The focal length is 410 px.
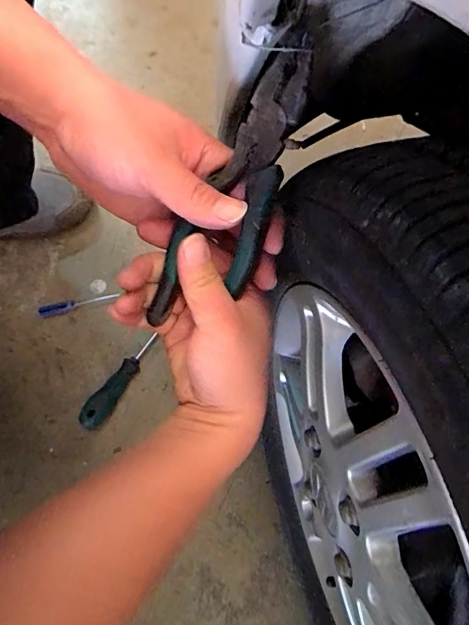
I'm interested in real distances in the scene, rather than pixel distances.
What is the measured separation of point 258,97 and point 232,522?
540 mm

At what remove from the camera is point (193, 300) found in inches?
10.45

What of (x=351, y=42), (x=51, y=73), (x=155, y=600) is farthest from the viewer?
(x=155, y=600)

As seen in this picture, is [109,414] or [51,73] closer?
[51,73]

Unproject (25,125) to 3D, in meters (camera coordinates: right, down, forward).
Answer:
(-0.136, -0.121, 0.269)

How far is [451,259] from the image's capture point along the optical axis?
154mm

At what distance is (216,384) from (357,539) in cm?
15.4

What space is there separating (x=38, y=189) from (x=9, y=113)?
40.9 centimetres

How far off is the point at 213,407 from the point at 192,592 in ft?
1.352

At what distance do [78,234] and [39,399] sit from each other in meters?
0.263

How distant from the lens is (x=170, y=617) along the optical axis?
537 mm

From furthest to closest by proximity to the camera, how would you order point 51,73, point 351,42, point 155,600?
point 155,600
point 351,42
point 51,73

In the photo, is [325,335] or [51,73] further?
[325,335]

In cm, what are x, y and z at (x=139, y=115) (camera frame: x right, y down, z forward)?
(-5.5, -11.5, 24.1)

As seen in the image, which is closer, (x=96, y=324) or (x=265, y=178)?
(x=265, y=178)

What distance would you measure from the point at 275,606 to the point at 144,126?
59.4 centimetres

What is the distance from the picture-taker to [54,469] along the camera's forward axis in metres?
0.569

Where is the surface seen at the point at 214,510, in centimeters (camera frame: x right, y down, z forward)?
(-2.8, 27.9, 58.5)

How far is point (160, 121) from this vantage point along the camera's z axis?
0.245 meters

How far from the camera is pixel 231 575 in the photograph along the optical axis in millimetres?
562

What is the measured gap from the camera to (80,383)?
61.5cm

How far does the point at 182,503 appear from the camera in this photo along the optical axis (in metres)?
0.605

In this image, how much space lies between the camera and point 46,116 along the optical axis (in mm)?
250
